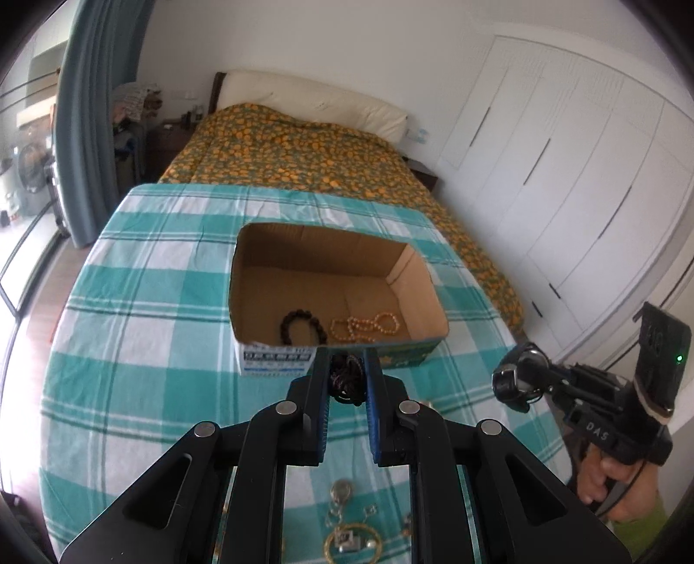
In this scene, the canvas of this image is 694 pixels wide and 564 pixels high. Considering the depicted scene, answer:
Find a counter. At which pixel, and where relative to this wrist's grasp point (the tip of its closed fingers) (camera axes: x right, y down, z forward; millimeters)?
(130, 304), offset (-319, -9, 176)

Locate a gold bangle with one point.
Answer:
(352,545)

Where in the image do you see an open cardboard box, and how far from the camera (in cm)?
[260,278], 42.4 cm

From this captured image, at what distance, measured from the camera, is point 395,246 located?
47.0 cm

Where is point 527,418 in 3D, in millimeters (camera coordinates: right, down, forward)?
(354, 253, 383)

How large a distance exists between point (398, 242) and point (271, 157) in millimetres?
1390

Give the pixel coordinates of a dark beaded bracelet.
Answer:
(304,326)

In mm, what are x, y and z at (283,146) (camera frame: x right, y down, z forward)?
(-423, -980, 1657)

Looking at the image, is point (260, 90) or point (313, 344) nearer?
point (313, 344)

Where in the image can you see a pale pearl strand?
(367, 326)

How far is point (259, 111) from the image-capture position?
160.2cm

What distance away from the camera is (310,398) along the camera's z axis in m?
0.08

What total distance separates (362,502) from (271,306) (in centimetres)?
30.1

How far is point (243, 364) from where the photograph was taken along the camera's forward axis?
0.29 metres

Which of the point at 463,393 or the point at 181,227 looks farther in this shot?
the point at 181,227

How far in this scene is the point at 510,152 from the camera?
5.822 feet

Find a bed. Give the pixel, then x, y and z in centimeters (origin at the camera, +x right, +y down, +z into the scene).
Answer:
[295,148], at (-34.5, -98.1, 169.0)

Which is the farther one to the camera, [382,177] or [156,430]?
[382,177]

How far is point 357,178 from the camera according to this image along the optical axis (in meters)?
1.65

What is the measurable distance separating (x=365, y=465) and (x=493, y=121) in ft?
9.05

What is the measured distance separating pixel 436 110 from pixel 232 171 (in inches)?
84.26

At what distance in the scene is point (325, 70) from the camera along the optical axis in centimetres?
170.9

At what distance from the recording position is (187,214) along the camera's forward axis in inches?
19.01
